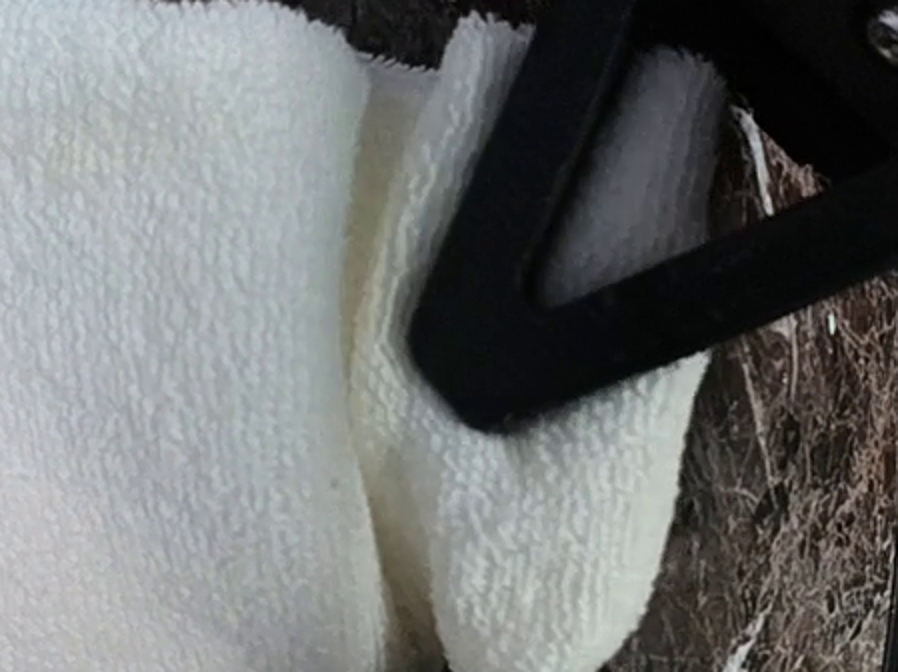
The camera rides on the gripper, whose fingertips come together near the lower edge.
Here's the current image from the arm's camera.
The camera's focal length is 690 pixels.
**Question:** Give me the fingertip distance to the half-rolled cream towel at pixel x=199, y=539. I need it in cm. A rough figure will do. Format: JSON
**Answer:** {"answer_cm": 5}

